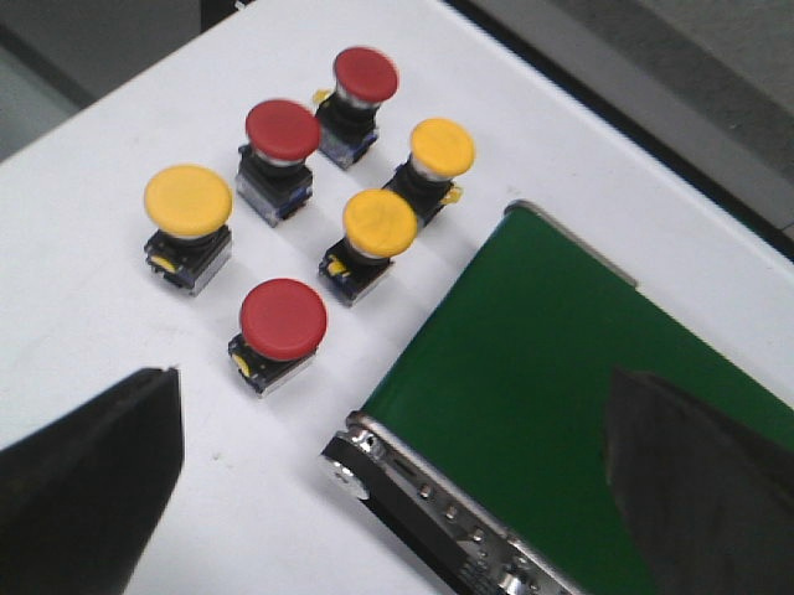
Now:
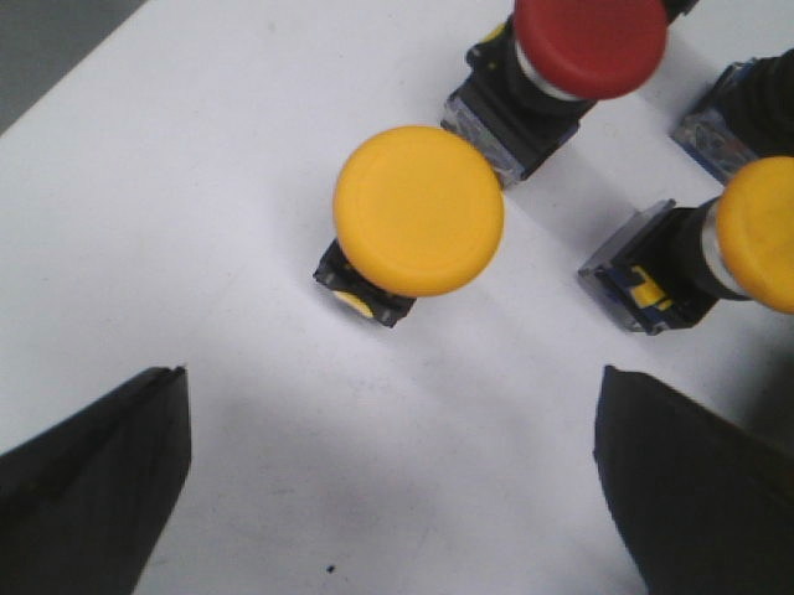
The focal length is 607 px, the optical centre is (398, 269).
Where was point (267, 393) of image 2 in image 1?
[113, 333]
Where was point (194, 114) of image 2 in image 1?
[84, 180]
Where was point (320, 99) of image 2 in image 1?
hidden
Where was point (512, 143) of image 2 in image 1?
[266, 193]
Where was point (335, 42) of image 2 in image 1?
[175, 147]
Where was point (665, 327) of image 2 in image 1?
[355, 294]
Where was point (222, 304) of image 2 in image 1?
[90, 282]
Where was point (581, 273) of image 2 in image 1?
[319, 274]
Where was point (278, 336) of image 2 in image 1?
[124, 302]
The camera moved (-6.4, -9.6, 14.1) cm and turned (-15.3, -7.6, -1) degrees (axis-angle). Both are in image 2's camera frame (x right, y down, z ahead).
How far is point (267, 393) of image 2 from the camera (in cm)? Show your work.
Same point in image 1: (113, 333)
Lens distortion: small
With the camera's turn undone = (113, 333) rotated by (15.3, 7.6, 1) degrees = (205, 166)
Disparity in y = 166 − 393 = -227 px
Pixels from centre = 166 − 269 = -103 px
Depth = (focal length × move down − pixels from centre × move ahead) ÷ disparity = (607 × (-9.6) − (-103) × 14.1) ÷ (-227) = (-5827.2 − (-1452.3)) ÷ (-227) = -4374.9 ÷ (-227) = 19.3 cm
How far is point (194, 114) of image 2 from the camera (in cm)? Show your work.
Same point in image 1: (84, 180)
Lens distortion: small
With the camera's turn undone = (84, 180) rotated by (15.3, 7.6, 1) degrees = (164, 9)
Disparity in y = 9 − 114 = -105 px
Pixels from centre = 9 − 269 = -260 px
Depth = (focal length × move down − pixels from centre × move ahead) ÷ disparity = (607 × (-9.6) − (-260) × 14.1) ÷ (-105) = (-5827.2 − (-3666)) ÷ (-105) = -2161.2 ÷ (-105) = 20.6 cm
